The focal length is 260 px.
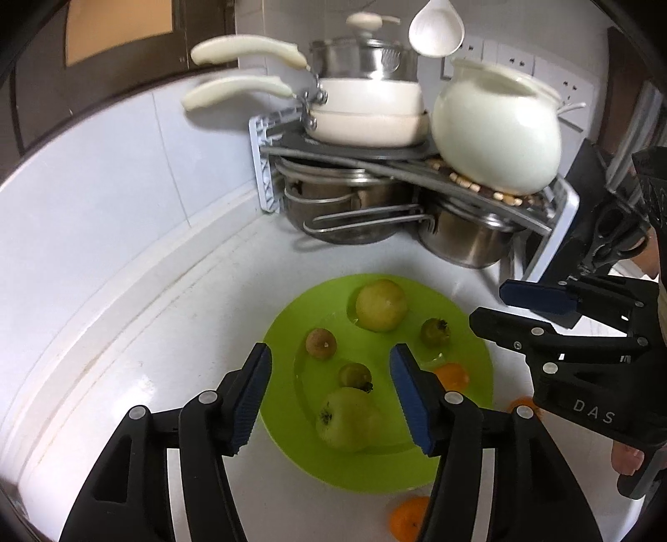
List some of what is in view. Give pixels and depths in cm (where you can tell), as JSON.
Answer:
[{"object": "small green round fruit", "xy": [354, 375], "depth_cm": 19.6}, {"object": "large pale-green apple-like fruit", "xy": [344, 419], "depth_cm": 15.4}, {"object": "round lime-green plastic plate", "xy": [467, 367]}]

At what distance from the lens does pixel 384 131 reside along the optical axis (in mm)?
249

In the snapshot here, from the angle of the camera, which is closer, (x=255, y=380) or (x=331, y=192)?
(x=255, y=380)

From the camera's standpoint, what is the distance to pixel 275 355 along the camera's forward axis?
0.731 ft

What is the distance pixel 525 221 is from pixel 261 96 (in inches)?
15.13

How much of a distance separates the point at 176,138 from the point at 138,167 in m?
0.060

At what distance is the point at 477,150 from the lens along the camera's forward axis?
0.603 feet

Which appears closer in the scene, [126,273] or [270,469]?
[270,469]

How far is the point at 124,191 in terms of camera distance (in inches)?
8.19

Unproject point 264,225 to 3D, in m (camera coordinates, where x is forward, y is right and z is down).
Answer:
(0.392, -0.105, -0.092)

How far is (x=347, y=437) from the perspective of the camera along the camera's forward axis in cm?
15.2

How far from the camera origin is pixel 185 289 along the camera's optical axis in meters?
0.300

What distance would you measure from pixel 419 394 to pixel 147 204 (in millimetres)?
330

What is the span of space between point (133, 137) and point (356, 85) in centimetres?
25.6

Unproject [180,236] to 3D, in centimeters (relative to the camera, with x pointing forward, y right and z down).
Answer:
(30.1, -20.3, -6.3)

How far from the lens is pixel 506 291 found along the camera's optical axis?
0.487ft

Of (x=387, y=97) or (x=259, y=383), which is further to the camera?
(x=387, y=97)

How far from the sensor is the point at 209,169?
30.0 centimetres
